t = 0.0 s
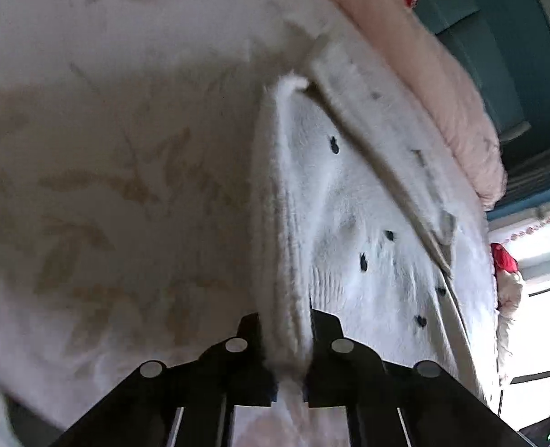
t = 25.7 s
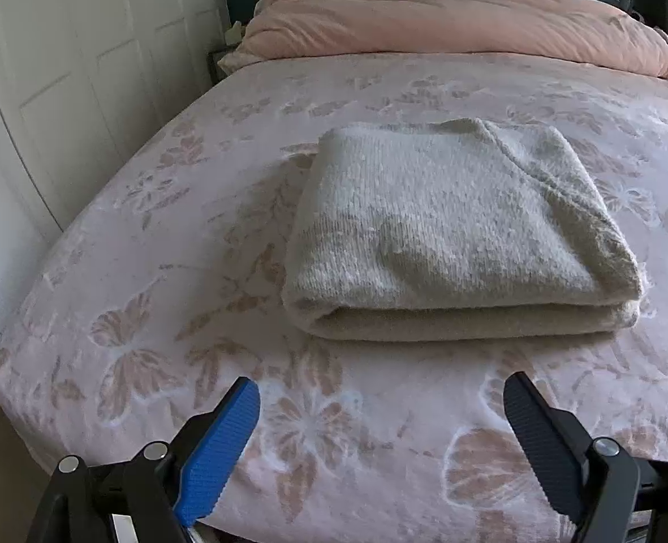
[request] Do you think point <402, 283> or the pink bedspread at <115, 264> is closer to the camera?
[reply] point <402, 283>
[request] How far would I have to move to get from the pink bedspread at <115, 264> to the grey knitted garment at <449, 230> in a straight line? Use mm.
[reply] 326 millimeters
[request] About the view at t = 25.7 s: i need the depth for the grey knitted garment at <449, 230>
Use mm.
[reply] 196 millimeters
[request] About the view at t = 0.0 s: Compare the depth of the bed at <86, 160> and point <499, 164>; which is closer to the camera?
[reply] the bed at <86, 160>
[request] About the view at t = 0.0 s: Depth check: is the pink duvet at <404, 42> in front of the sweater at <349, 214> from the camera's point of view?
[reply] no
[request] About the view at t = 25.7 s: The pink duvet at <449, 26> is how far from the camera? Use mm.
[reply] 758 millimeters
